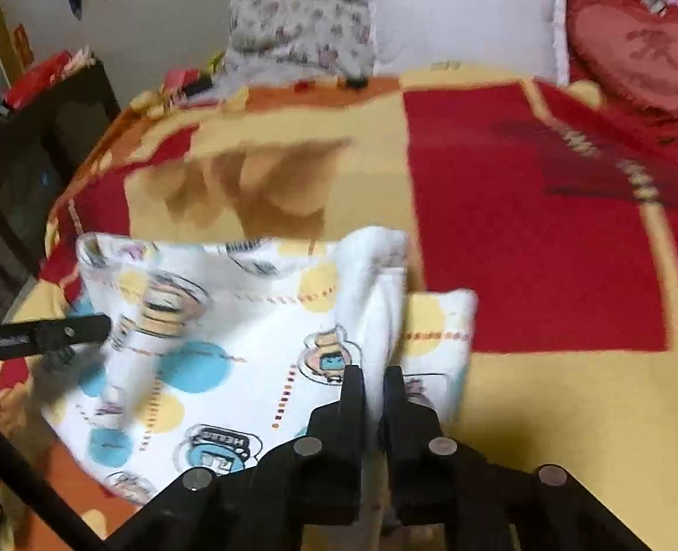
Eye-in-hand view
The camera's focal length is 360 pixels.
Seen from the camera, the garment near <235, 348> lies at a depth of 165 millimetres.
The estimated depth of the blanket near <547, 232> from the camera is 147 millimetres.
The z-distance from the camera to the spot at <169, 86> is 1052 millimetres.
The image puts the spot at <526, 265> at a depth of 150 millimetres.
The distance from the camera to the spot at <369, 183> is 186 millimetres.
